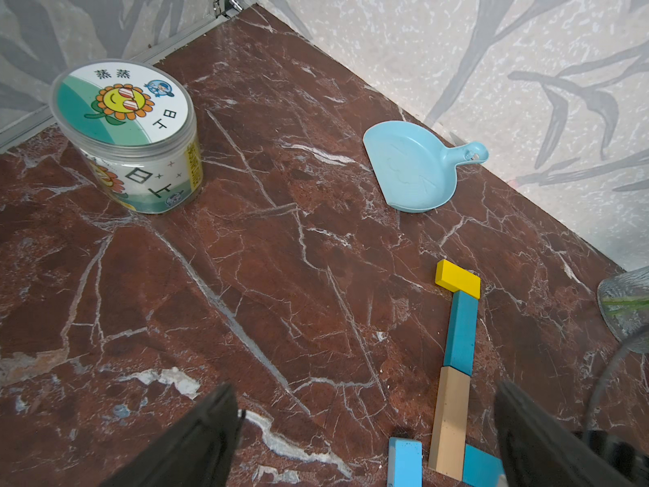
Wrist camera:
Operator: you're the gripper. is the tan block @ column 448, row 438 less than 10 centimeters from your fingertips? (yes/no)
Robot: no
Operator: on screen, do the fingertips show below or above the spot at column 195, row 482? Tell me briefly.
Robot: In the photo, the fingertips are above the spot at column 195, row 482.
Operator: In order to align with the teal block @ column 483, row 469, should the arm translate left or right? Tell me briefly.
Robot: Confirmed: right.
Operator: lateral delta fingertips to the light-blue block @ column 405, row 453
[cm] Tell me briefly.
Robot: Something like 3.7 centimeters right.
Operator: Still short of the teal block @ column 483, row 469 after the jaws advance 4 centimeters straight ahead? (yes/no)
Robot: yes
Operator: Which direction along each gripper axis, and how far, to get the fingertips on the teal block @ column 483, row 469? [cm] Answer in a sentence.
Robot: The gripper should go 11.9 centimeters right, 22.3 centimeters down and 8.4 centimeters forward.
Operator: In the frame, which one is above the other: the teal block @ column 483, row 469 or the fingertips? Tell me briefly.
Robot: In the frame, the fingertips are above the teal block @ column 483, row 469.
